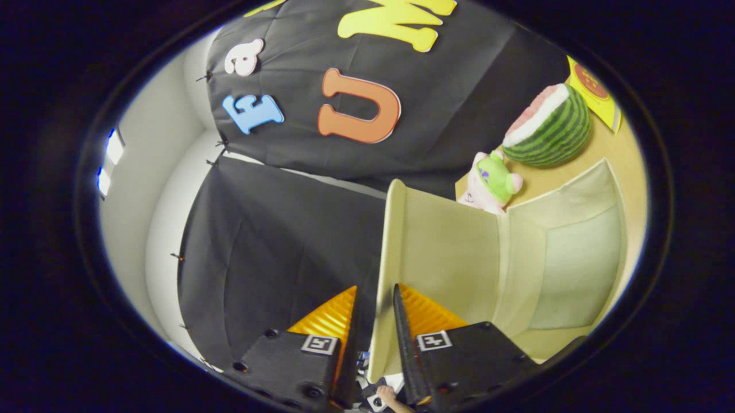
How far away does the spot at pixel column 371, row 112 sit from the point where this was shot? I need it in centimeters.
59.2 centimeters
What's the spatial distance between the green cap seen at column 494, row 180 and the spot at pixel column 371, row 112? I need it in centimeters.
49.2 centimeters
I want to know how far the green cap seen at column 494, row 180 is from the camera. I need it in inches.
15.5 inches
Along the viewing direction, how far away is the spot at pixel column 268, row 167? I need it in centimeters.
97.6 centimeters
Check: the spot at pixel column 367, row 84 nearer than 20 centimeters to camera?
no
